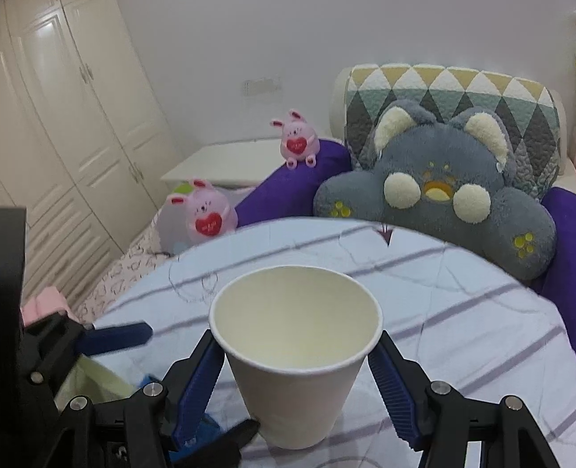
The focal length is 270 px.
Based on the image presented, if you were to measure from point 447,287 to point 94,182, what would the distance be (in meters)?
1.85

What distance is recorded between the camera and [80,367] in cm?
14.0

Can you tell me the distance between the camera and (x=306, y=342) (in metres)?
0.12

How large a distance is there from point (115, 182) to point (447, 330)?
188.7 centimetres

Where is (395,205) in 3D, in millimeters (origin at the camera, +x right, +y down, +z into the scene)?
(263, -75, 637)

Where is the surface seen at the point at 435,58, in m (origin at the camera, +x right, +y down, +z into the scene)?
(0.455, -0.577, 0.649)

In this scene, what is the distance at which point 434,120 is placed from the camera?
0.57m

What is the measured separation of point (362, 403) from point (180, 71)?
5.630 ft

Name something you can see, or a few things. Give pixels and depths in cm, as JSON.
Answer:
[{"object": "triangle-patterned pillow", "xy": [455, 90], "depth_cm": 57.9}, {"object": "grey plush bear cushion", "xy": [438, 197], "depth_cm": 57.2}, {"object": "white paper cup", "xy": [295, 353], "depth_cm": 12.2}]

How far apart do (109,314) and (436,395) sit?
1.183ft

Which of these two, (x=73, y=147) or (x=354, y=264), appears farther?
(x=73, y=147)

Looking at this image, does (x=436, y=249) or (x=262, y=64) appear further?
(x=262, y=64)

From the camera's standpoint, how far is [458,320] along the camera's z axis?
0.17m

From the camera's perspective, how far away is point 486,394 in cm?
11.9

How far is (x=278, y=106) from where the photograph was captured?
3.823 feet

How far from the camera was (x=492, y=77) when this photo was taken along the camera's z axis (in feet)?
1.74

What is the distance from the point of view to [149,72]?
143.5cm

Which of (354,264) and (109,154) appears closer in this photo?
(354,264)
